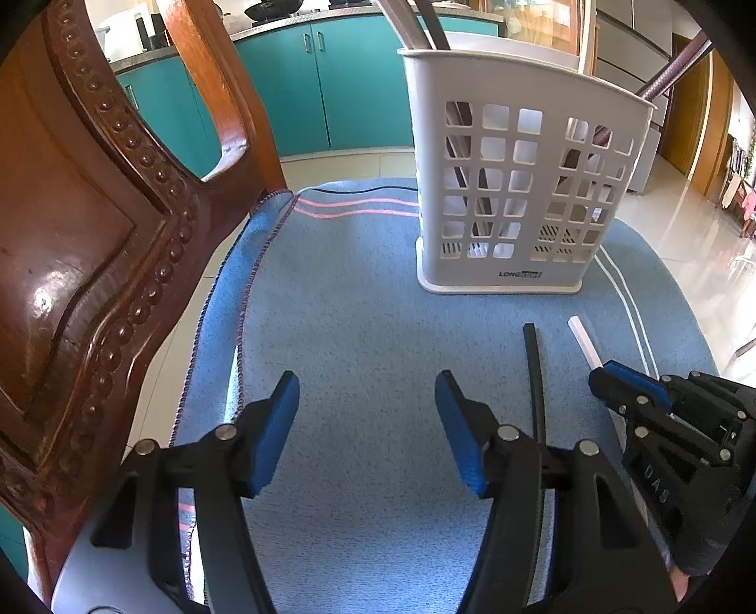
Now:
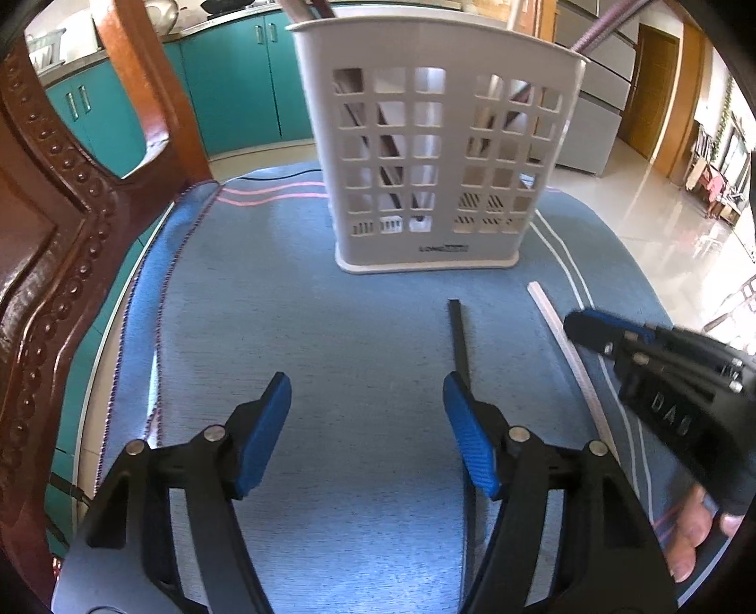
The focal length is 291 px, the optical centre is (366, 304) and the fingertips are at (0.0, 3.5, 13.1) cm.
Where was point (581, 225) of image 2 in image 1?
[634, 254]
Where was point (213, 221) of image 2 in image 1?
[291, 232]
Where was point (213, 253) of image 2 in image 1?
[293, 265]
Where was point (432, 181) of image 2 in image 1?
[520, 212]
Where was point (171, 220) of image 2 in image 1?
[247, 227]
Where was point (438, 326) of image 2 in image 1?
[514, 348]
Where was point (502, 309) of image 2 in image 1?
[569, 334]
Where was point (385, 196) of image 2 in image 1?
[476, 223]
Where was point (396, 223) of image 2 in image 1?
[481, 249]
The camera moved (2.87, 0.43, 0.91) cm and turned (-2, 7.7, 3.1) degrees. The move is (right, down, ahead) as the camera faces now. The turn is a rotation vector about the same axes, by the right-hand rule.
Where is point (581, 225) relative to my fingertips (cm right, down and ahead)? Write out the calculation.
In image 1: (634, 254)
Lens distortion: too large to triangulate
Depth ≈ 20.5 cm
Right of the camera ≈ 19.8 cm
Down from the camera ≈ -7.2 cm
Offset = (right, down, depth) − fingertips = (19.8, -7.2, 20.5) − (0.0, 3.5, 13.1) = (19.8, -10.7, 7.4) cm
Between the fingers? no
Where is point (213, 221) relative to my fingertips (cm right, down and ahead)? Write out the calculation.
In image 1: (291, 232)
Lens distortion: too large to triangulate
Depth ≈ 20.0 cm
Right of the camera ≈ -12.0 cm
Down from the camera ≈ -6.5 cm
Offset = (right, down, depth) − fingertips = (-12.0, -6.5, 20.0) − (0.0, 3.5, 13.1) = (-12.0, -10.0, 6.9) cm
Between the fingers? no
